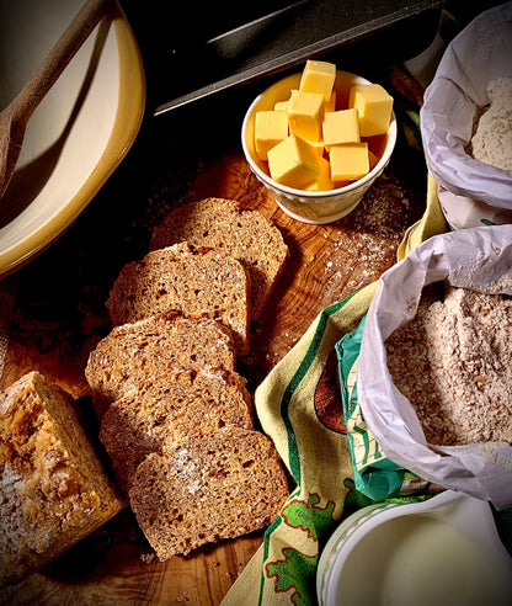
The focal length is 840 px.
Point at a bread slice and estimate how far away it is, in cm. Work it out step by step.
Position in the image: (208, 490)
Edges: (137, 517), (280, 462)
Span in pixels = √((280 - 137)² + (517 - 462)²) = 153 px
Actual span ≈ 9.0 cm
Depth = focal length × actual span / span in pixels = 840 × 9.0 / 153 = 49.4 cm
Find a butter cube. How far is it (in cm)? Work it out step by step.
Position in the image: (372, 109)
Edges: (364, 85), (379, 133)
Span in pixels = √((379 - 364)² + (133 - 85)²) = 50 px
Actual span ≈ 3.0 cm
Depth = focal length × actual span / span in pixels = 840 × 3.0 / 50 = 50.4 cm
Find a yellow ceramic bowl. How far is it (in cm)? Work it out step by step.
Position in the image: (321, 198)
Edges: (272, 85), (347, 213)
Span in pixels = √((347 - 272)² + (213 - 85)²) = 148 px
Actual span ≈ 9.2 cm
Depth = focal length × actual span / span in pixels = 840 × 9.2 / 148 = 52.2 cm
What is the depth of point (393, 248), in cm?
54.2
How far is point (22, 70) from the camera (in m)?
0.546
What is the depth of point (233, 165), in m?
0.574
